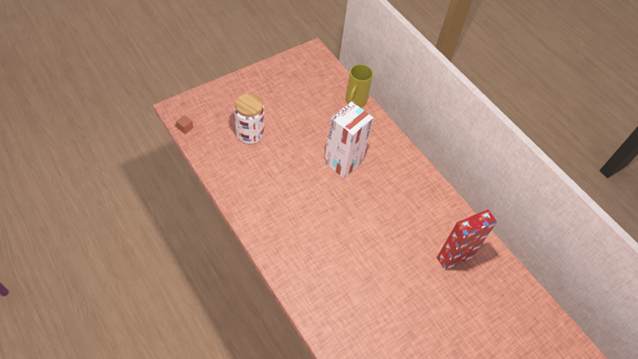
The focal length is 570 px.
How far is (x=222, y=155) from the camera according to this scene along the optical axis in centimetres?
152.6

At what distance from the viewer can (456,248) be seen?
4.260 feet

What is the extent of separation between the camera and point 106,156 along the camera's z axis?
242.5 centimetres

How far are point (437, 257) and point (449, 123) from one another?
1.358 ft

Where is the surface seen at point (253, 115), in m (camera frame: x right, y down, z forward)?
(-0.169, -0.166, 1.455)

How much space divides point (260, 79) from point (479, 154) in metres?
0.669

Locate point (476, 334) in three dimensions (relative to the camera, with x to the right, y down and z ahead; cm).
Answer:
(36.2, 35.7, 130.5)

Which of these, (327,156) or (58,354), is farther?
(58,354)

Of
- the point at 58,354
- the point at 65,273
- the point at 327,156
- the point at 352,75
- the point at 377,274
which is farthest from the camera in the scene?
the point at 65,273

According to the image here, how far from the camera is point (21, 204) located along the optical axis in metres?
2.267

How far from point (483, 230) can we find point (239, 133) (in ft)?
2.232

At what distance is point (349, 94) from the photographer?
1.625 metres

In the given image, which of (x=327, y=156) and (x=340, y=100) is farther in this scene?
(x=340, y=100)

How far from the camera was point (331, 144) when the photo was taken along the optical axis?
1.452 m

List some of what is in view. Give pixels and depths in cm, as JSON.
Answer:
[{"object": "block", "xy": [184, 124], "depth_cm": 153.5}, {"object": "mug", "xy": [358, 87], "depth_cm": 158.1}, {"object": "jar", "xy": [249, 118], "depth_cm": 146.1}, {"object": "box", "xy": [466, 238], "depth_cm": 126.2}]

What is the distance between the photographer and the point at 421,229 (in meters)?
1.447

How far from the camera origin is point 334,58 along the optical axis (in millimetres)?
1761

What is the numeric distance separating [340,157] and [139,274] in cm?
108.5
